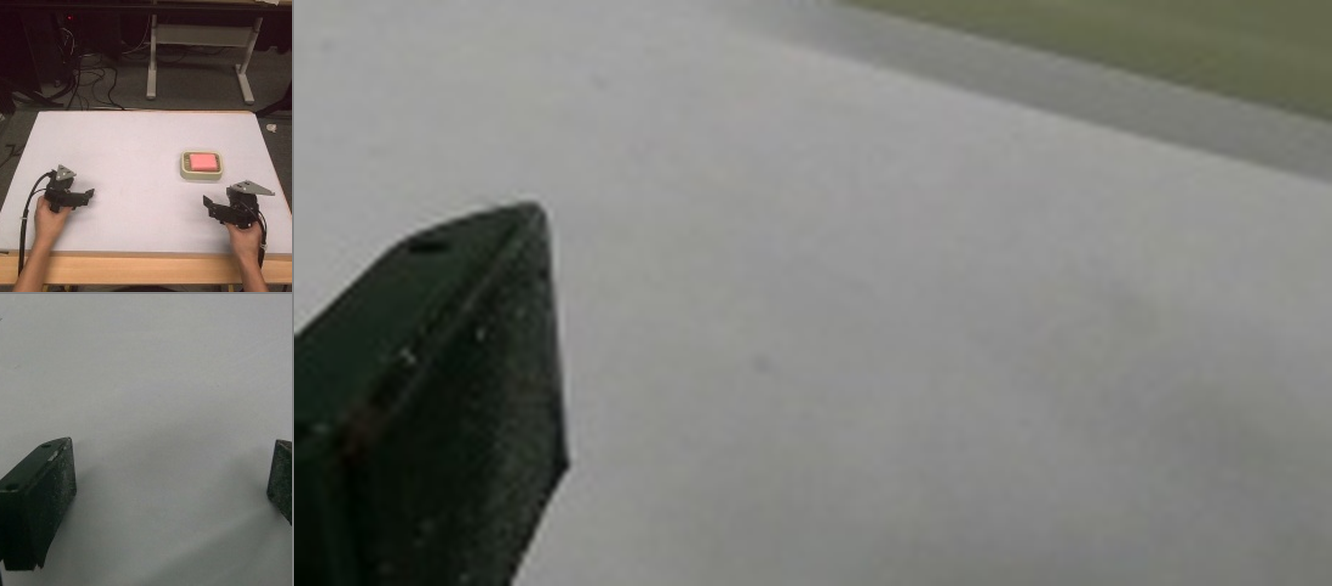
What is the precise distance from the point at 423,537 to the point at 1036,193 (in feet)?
0.391

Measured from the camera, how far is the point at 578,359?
176mm

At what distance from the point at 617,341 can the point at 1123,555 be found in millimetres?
74

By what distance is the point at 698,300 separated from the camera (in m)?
0.178

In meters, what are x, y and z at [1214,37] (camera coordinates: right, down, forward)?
(0.057, -0.036, 0.172)

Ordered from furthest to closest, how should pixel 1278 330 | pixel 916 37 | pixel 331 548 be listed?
pixel 916 37 > pixel 1278 330 > pixel 331 548

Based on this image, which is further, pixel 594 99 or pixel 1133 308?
pixel 594 99

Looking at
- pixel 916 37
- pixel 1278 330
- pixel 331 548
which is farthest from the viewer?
pixel 916 37

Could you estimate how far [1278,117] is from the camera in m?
0.177

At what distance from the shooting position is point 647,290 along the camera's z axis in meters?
0.181

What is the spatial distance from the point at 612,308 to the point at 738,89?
0.140 ft

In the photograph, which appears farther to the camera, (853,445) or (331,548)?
(853,445)

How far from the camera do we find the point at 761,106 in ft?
0.643

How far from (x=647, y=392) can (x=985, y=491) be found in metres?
0.048

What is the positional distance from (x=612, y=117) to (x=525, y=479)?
0.116 meters

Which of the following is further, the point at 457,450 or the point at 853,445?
the point at 853,445

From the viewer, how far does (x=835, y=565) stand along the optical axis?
0.153m

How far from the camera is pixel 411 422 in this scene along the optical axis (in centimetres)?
7.5

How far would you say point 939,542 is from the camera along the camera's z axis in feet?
0.500

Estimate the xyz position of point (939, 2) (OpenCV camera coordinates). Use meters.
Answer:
(0.020, -0.046, 0.193)

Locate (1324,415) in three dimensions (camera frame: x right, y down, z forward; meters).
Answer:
(0.064, 0.015, 0.152)

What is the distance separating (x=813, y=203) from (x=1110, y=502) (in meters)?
0.062

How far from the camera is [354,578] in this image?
70 millimetres
